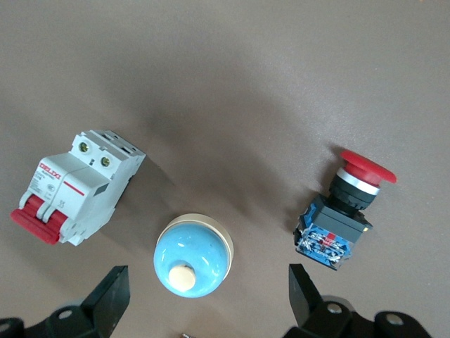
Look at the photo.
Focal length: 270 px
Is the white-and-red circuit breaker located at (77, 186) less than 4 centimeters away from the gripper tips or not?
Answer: no
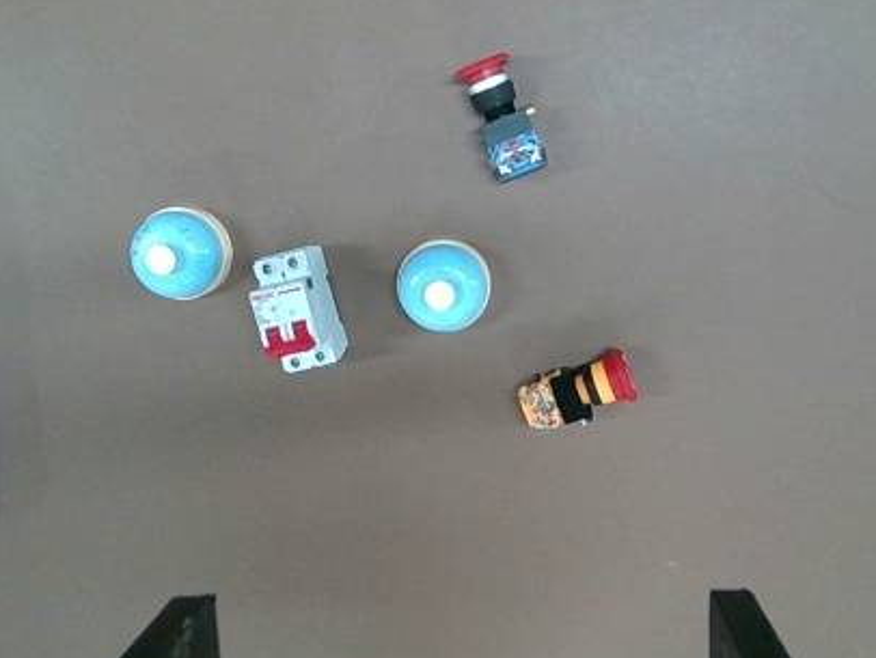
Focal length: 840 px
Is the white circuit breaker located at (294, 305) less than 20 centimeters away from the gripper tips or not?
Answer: no
